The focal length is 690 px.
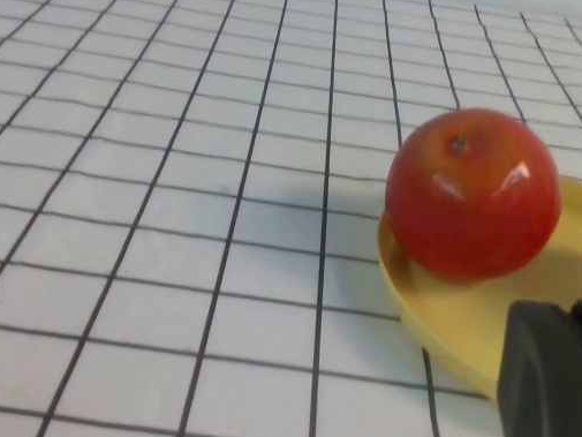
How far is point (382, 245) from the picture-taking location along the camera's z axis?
1.110ft

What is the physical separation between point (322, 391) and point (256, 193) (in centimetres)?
14.3

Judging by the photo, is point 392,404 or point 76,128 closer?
point 392,404

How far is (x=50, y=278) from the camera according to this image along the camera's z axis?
31.8 centimetres

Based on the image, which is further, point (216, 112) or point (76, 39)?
point (76, 39)

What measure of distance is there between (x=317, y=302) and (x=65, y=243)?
0.410 ft

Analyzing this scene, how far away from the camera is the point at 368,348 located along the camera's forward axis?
1.004 ft

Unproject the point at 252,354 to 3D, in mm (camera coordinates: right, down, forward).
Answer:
(-16, 57, 295)

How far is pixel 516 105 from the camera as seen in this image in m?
0.537

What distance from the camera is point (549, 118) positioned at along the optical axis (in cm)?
52.5

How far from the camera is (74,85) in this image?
0.472 metres

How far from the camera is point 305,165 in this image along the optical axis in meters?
0.426

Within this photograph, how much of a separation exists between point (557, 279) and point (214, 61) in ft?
0.990

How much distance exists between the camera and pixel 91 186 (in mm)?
380

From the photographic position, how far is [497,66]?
59.6cm

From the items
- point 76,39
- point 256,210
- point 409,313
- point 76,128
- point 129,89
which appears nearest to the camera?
point 409,313

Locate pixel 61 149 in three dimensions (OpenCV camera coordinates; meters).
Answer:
(-0.133, -0.040, 0.407)

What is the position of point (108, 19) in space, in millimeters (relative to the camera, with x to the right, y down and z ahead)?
(-150, -164, 574)

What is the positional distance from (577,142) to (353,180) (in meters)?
0.189

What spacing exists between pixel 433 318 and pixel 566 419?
0.817ft

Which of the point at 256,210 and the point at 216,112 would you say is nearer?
the point at 256,210

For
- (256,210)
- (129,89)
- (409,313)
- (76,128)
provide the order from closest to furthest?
(409,313), (256,210), (76,128), (129,89)

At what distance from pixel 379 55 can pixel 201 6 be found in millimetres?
170
